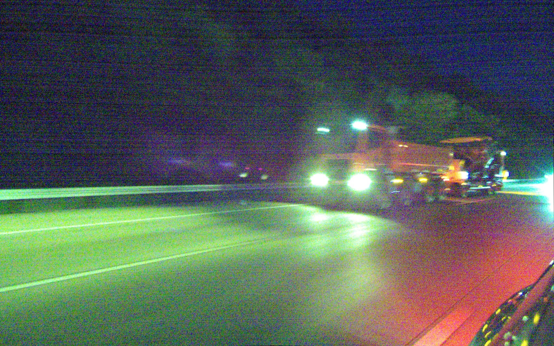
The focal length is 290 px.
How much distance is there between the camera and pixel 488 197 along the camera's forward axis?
54.5 ft

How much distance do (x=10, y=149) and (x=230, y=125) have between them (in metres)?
12.7

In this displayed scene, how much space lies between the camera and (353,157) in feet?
36.4

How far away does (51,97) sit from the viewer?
48.8ft

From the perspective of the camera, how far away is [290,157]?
23780 millimetres

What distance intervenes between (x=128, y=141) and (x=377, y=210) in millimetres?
13329

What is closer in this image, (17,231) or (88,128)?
(17,231)

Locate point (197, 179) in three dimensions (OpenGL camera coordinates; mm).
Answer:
(-4329, -559, -16308)

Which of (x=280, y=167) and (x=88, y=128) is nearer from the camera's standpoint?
(x=88, y=128)

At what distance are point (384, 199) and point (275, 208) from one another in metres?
4.38

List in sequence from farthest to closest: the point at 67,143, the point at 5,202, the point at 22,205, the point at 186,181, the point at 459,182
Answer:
the point at 459,182 → the point at 186,181 → the point at 67,143 → the point at 5,202 → the point at 22,205

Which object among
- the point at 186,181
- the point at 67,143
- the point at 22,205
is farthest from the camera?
the point at 186,181

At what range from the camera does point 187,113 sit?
1979cm

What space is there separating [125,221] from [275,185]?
376 inches

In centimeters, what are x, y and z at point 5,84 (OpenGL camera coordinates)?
(-1306, 403, -1400)

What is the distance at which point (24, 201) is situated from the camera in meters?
9.82

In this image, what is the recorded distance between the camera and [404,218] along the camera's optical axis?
8776mm

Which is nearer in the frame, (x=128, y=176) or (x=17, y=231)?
(x=17, y=231)

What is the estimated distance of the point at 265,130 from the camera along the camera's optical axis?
22.4m

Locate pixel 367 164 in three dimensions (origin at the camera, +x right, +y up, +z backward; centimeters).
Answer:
(353, 20, -1075)

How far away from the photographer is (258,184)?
15557 mm

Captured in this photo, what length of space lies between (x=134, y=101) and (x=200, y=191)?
797 centimetres

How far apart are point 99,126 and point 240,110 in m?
11.9
